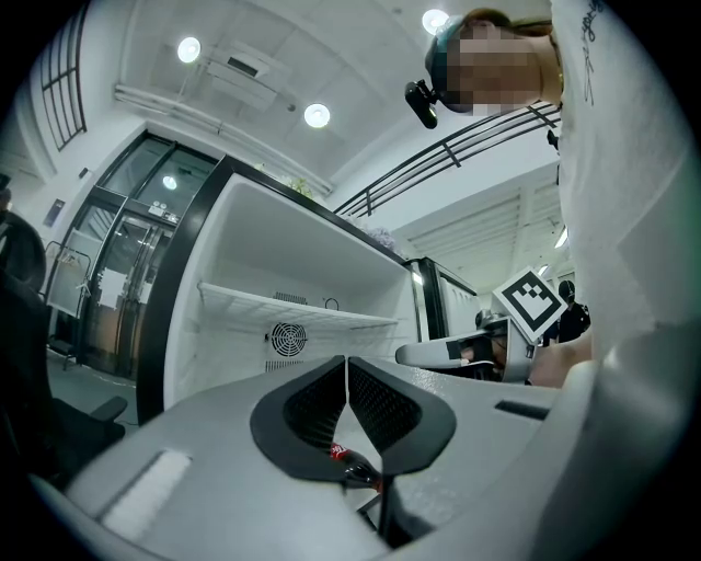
Relative to the camera, the point at (305, 259) sits at a depth of 295 mm.
Relative to the camera, the point at (282, 171) sits at a depth of 3560 mm.
Relative to the camera, the point at (310, 149) sits at a depth of 3406 mm.
Relative to the camera, the point at (227, 187) sits at a depth of 133 mm.
Relative to the camera, the point at (385, 341) sits at a depth of 364 mm.
Relative to the camera, the point at (245, 159) sits at a depth of 2934 mm.
